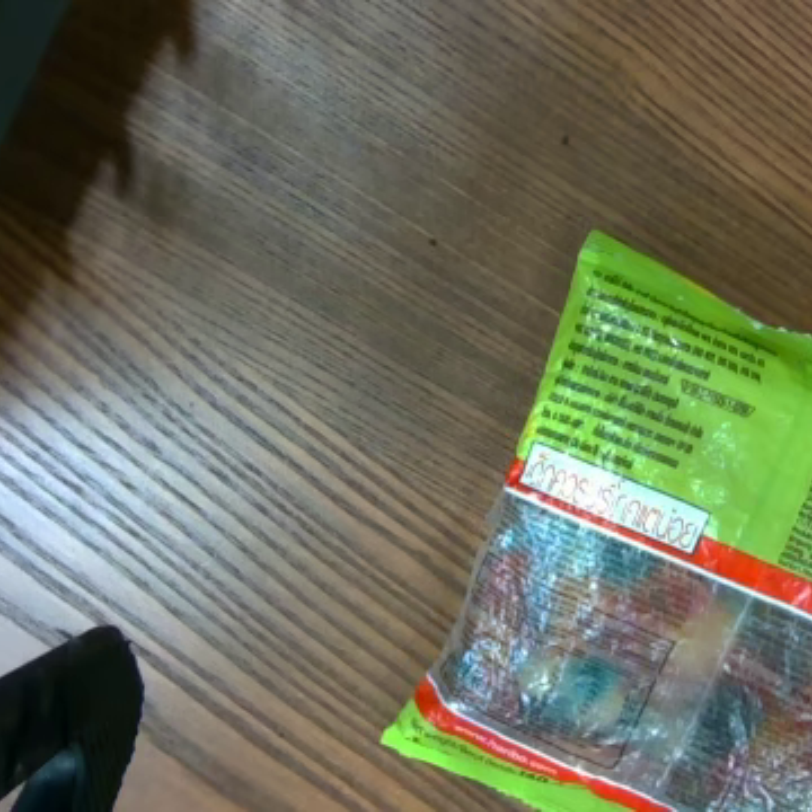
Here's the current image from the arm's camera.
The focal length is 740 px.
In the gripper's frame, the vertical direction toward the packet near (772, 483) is down.
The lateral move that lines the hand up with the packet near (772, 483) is 6.8 cm right.
